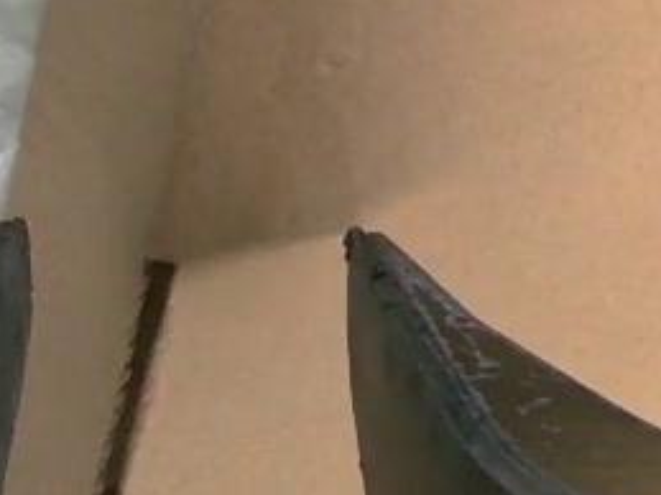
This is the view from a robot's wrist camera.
Query: What's the depth to pixel [350, 172]? Tell me briefly.
Result: 155 mm from the camera.
Query: Give the depth of pixel [207, 98] relative to the camera. Tell me briefly.
Result: 139 mm.
Query: Pixel [215, 67] or pixel [570, 80], farther from camera? Answer in a sentence.
Result: Pixel [570, 80] is deeper.
Query: Range to pixel [256, 406]? Answer in a sentence.
Result: Pixel [256, 406] sits about 170 mm away.
Query: is pixel [578, 338] closer than 500 mm to the camera
Answer yes or no.
Result: Yes
Query: Estimate the distance from the camera to pixel [570, 3]. Answer in a sentence.
Result: The depth is 157 mm.
